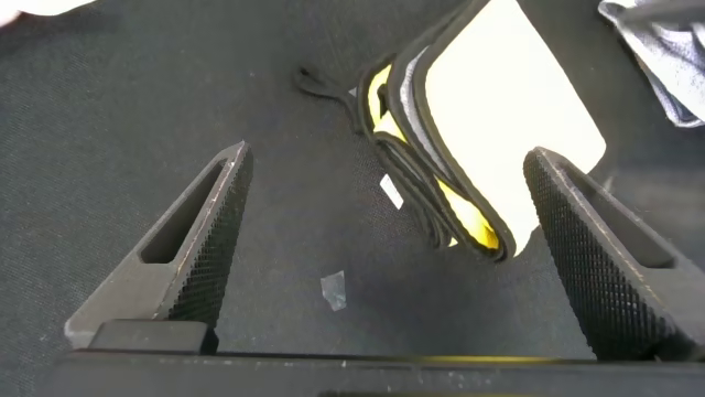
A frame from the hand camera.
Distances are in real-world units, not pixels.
The spot at (x=155, y=170) and the spot at (x=544, y=369) sit about 25 cm from each other.
The spot at (x=226, y=243) appears at a camera distance of 10 cm.
The direct distance between the spot at (x=381, y=214) and the spot at (x=552, y=72) works out to 15 cm.
The camera sees the spot at (x=544, y=369) at a depth of 5 cm.
